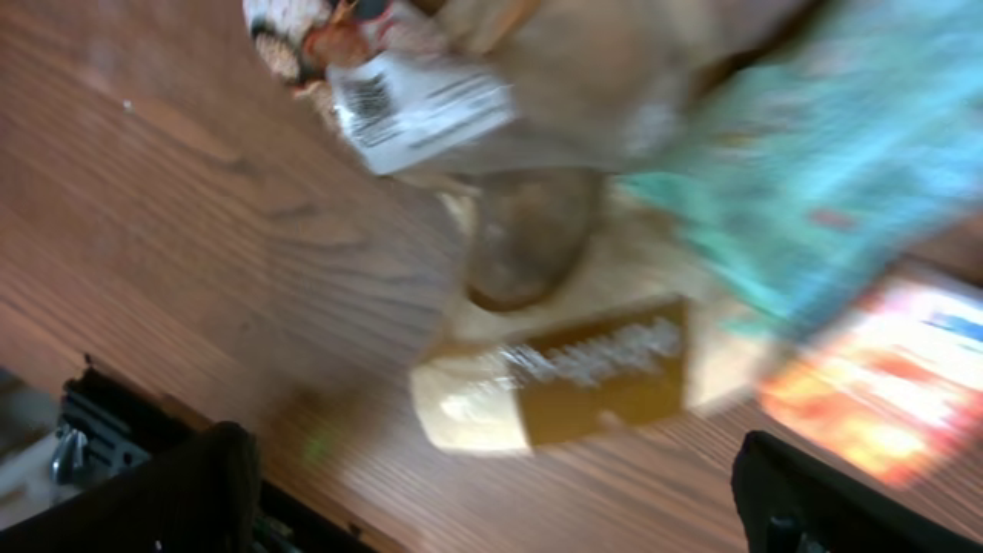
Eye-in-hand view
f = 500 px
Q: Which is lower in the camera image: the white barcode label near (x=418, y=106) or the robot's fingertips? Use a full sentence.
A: In the camera image, the robot's fingertips appear lower than the white barcode label near (x=418, y=106).
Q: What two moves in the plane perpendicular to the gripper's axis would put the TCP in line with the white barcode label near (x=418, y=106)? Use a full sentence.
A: To aim the arm at the white barcode label near (x=418, y=106), jog it 0.024 meters left and 0.051 meters up.
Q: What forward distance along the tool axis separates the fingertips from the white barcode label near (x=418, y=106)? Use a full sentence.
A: The white barcode label near (x=418, y=106) lies ahead of the gripper tips, along the gripper axis, by 0.099 meters.
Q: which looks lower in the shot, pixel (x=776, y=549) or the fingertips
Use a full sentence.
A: Pixel (x=776, y=549) is lower in the shot.
